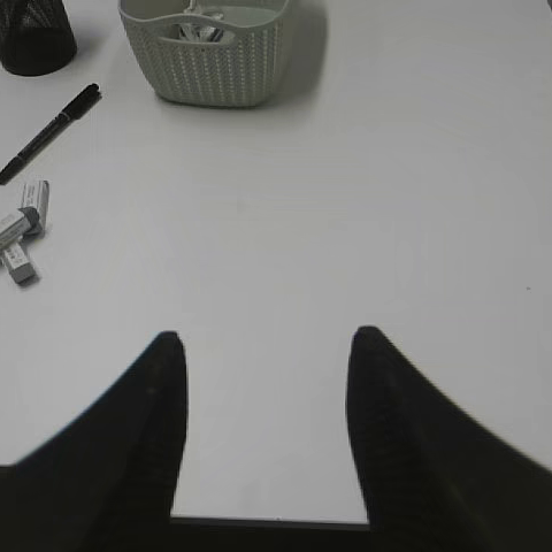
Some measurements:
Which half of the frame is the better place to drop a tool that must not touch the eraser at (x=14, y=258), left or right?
right
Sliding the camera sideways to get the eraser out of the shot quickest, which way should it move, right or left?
right
